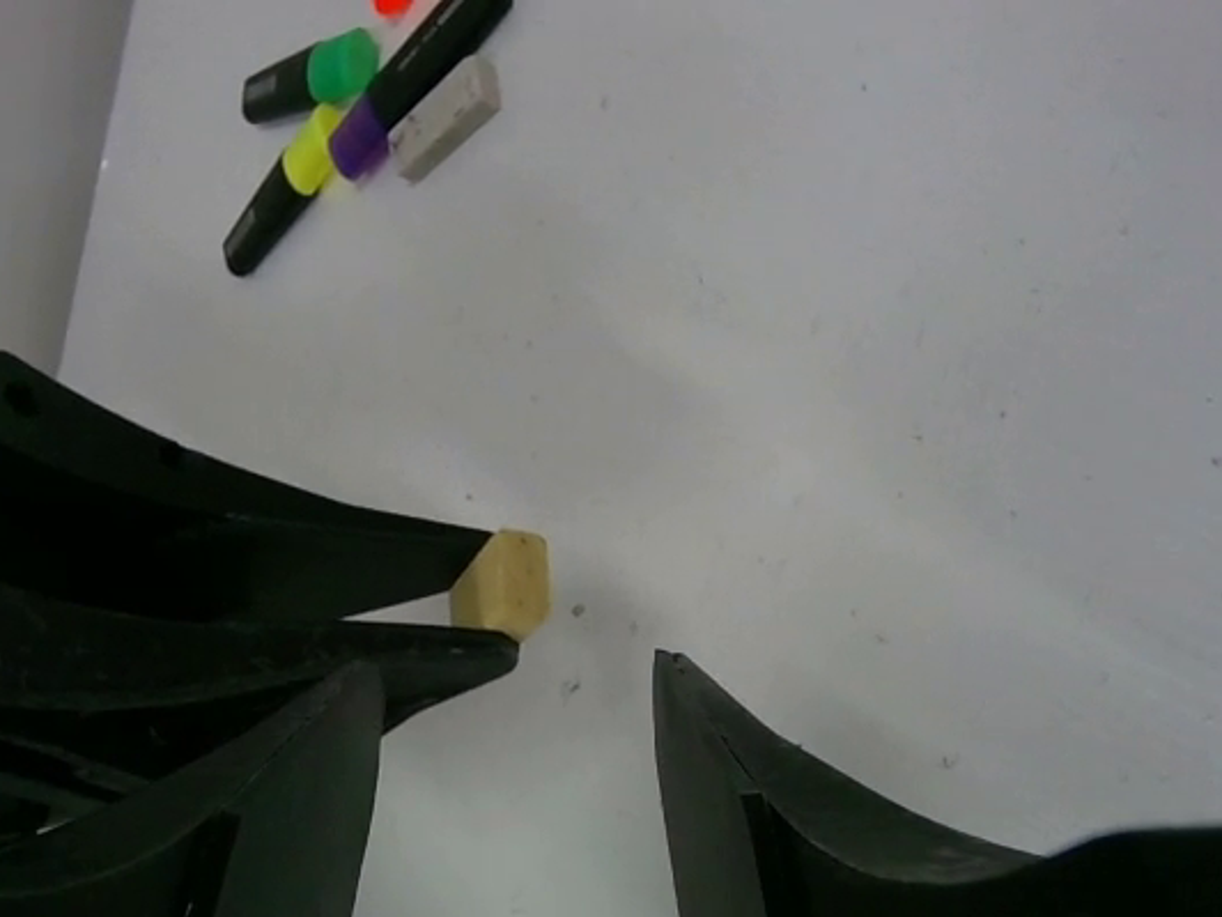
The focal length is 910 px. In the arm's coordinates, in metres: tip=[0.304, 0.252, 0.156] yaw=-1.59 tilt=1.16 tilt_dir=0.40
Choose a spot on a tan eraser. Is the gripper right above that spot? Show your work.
Tan eraser: at (501, 596)
Going straight down, the gripper lands at: (867, 666)
Error right in the picture ≈ -0.043 m
Error up in the picture ≈ 0.017 m
Picture right, in the arm's axes = (cos(yaw), sin(yaw)) = (cos(-1.59), sin(-1.59)) = (-0.019, -1.000)
Picture up, in the arm's axes = (-sin(yaw), cos(yaw)) = (1.000, -0.019)
Move = error right × picture right + error up × picture up = -0.043 × (-0.019, -1.000) + 0.017 × (1.000, -0.019) = (0.018, 0.043) m
New position = tip + move = (0.304, 0.252) + (0.018, 0.043) = (0.322, 0.295) m
Distance to move = √(0.018² + 0.043²) = 0.047 m
Lined up (within 0.02 m)? 0.047 ≥ 0.02, so no
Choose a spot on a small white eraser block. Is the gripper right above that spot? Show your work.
Small white eraser block: at (465, 102)
Going straight down, the gripper lands at: (867, 666)
Error right in the picture ≈ -0.134 m
Error up in the picture ≈ 0.212 m
Picture right, in the arm's axes = (cos(yaw), sin(yaw)) = (cos(-1.59), sin(-1.59)) = (-0.019, -1.000)
Picture up, in the arm's axes = (-sin(yaw), cos(yaw)) = (1.000, -0.019)
Move = error right × picture right + error up × picture up = -0.134 × (-0.019, -1.000) + 0.212 × (1.000, -0.019) = (0.215, 0.130) m
New position = tip + move = (0.304, 0.252) + (0.215, 0.130) = (0.519, 0.382) m
Distance to move = √(0.215² + 0.130²) = 0.251 m
Lined up (within 0.02 m)? 0.251 ≥ 0.02, so no
